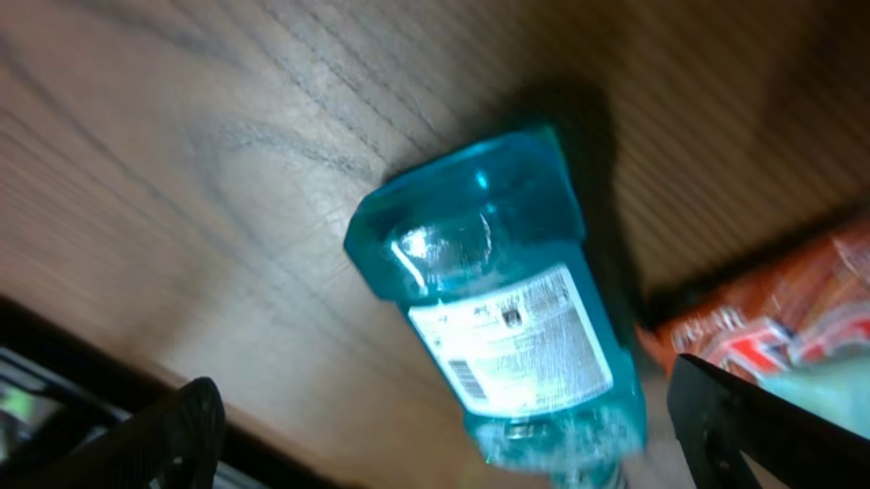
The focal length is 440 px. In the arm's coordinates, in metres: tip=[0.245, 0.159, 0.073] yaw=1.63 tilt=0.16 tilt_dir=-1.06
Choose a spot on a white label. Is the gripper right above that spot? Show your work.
White label: pixel (511, 341)
Spot straight below the gripper: (453, 287)
Offset right in the picture ≈ 0.020 m
Offset up in the picture ≈ -0.019 m
Picture right, in the arm's axes = (cos(yaw), sin(yaw)) = (cos(1.63), sin(1.63)) = (-0.059, 0.998)
Picture up, in the arm's axes = (-sin(yaw), cos(yaw)) = (-0.998, -0.059)
Move = offset right × picture right + offset up × picture up = 0.020 × (-0.059, 0.998) + (-0.019) × (-0.998, -0.059) = (0.018, 0.021) m
New position = tip + move = (0.245, 0.159) + (0.018, 0.021) = (0.263, 0.180) m
Length of the move = √(0.018² + 0.021²) = 0.028 m
Lined up (within 0.02 m)? 0.028 ≥ 0.02, so no
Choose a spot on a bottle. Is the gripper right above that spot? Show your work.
Bottle: pixel (466, 232)
Spot straight below the gripper: (453, 287)
Offset right in the picture ≈ 0.003 m
Offset up in the picture ≈ 0.019 m
Picture right, in the arm's axes = (cos(yaw), sin(yaw)) = (cos(1.63), sin(1.63)) = (-0.059, 0.998)
Picture up, in the arm's axes = (-sin(yaw), cos(yaw)) = (-0.998, -0.059)
Move = offset right × picture right + offset up × picture up = 0.003 × (-0.059, 0.998) + 0.019 × (-0.998, -0.059) = (-0.019, 0.002) m
New position = tip + move = (0.245, 0.159) + (-0.019, 0.002) = (0.226, 0.161) m
Length of the move = √((-0.019)² + 0.002²) = 0.019 m
Lined up (within 0.02 m)? 0.019 < 0.02, so yes
